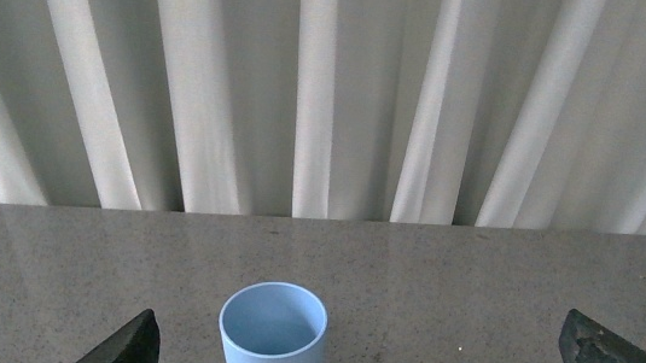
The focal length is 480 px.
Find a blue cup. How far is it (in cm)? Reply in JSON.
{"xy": [271, 321], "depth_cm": 40.0}
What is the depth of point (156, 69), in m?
0.590
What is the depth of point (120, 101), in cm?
57.9
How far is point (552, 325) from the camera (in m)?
0.498
